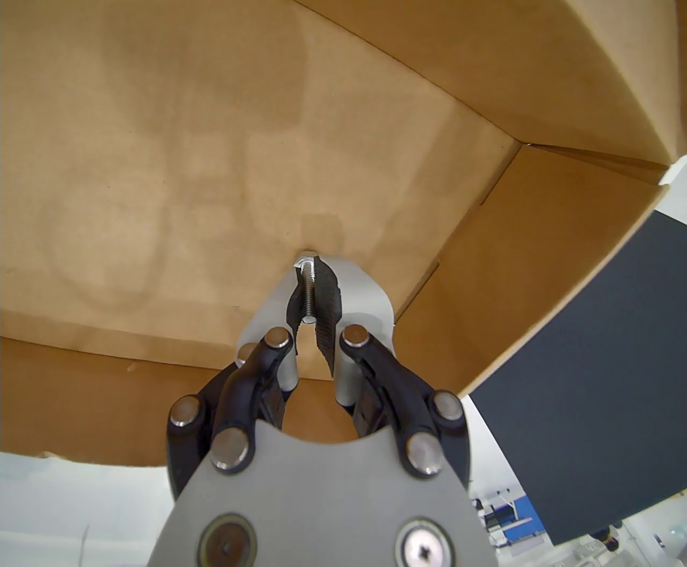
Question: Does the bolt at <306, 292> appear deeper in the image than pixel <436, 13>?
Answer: yes

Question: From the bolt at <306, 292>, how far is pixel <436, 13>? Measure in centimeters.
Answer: roughly 10.9cm

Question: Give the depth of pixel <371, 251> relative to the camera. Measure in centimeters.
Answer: roughly 14.5cm

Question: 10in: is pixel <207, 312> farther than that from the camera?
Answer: no

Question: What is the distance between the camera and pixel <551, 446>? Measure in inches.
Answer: roughly 24.3in

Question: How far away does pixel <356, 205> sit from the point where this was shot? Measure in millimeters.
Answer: roughly 128mm

